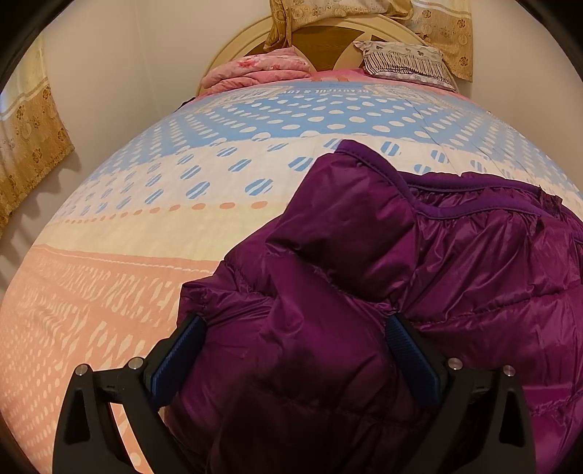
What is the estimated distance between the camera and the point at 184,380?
0.078m

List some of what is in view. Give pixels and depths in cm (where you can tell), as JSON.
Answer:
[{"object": "jacket", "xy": [364, 255], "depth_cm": 10.8}, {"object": "striped frilly pillow", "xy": [405, 60]}, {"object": "folded pink blanket", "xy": [255, 67], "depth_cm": 79.5}]

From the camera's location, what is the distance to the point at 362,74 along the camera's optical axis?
89.3 centimetres

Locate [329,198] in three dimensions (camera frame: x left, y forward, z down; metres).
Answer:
(-0.018, 0.109, -0.026)

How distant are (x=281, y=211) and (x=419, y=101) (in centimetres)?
62.0

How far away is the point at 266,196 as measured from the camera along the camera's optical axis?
19.0cm

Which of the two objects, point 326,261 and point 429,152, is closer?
point 326,261

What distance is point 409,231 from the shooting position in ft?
0.361

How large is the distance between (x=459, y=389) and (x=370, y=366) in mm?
40

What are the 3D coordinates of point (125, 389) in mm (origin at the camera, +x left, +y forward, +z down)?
(50, 43, 41)

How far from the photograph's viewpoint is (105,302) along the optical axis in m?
0.132

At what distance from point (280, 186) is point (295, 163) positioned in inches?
1.68

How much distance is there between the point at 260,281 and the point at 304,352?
0.044 m

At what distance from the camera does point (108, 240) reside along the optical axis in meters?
0.188

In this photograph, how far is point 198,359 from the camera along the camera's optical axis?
0.088m

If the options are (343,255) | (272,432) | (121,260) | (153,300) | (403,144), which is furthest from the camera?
(403,144)

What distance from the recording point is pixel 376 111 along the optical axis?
1.175ft

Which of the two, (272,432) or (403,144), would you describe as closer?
(272,432)
